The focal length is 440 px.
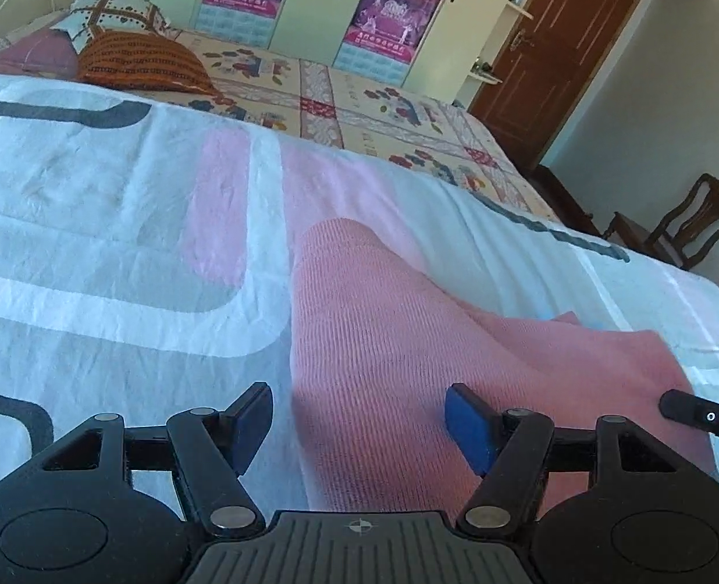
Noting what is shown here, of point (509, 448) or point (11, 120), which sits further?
point (11, 120)

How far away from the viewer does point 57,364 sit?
13.9cm

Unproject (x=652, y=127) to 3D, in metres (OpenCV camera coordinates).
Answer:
(2.000, -1.123, 2.332)

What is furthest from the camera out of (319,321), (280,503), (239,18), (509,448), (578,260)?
(239,18)

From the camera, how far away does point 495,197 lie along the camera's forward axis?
46.73 inches

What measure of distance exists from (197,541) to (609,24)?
11.850ft

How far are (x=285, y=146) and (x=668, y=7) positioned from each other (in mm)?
3493

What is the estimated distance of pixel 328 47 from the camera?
1.97 metres

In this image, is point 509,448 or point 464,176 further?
point 464,176

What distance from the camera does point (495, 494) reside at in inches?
2.68

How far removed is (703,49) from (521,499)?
3.29 meters

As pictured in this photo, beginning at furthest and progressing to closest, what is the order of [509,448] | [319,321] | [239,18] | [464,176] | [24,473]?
1. [239,18]
2. [464,176]
3. [319,321]
4. [509,448]
5. [24,473]

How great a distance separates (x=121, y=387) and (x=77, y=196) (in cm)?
12.2

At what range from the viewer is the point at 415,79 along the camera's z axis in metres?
2.17

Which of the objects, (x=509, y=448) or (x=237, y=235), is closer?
(x=509, y=448)

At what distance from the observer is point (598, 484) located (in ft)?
0.21

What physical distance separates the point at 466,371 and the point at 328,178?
199mm

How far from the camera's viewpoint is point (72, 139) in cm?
22.8

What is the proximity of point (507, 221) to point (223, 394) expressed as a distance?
0.30 m

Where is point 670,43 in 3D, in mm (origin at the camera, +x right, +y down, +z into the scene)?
(2186, -1748, 2103)

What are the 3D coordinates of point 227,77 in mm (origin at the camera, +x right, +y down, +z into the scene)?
(-398, -643, 1156)

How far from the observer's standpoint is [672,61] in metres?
2.11

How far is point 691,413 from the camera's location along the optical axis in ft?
0.66
